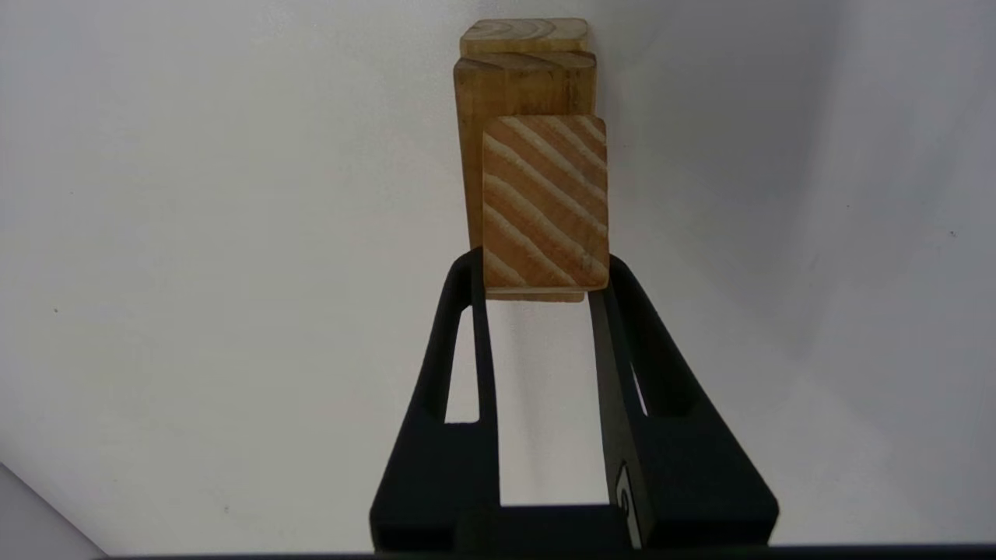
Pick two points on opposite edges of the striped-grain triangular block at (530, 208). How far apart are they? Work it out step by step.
Real size: about 2.3 cm
Endpoints: (482, 208), (607, 208)
Size in pixels = 607 - 482 = 125 px
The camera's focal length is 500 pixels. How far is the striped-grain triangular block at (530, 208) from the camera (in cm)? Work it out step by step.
Depth = focal length * real size / size in pixels = 500 * 2.3 / 125 = 9.2 cm
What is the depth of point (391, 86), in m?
0.148
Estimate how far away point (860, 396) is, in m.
0.191
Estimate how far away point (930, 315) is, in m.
0.166
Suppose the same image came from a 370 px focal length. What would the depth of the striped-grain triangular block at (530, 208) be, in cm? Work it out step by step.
Depth = focal length * real size / size in pixels = 370 * 2.3 / 125 = 6.8 cm
